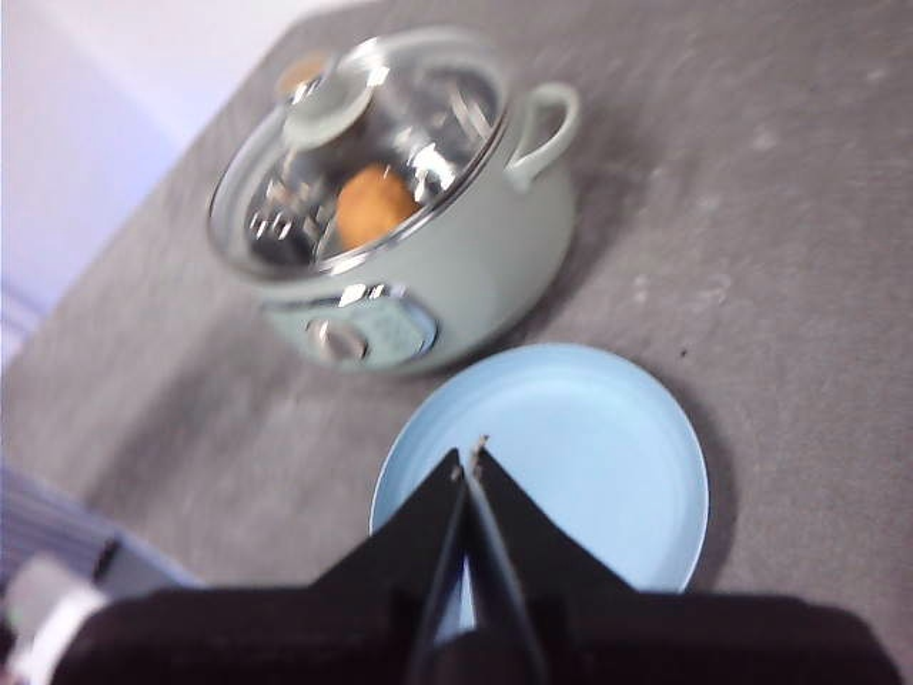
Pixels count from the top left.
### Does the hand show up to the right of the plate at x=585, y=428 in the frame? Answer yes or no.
no

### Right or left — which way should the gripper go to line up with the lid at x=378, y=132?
left

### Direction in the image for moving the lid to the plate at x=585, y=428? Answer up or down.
down

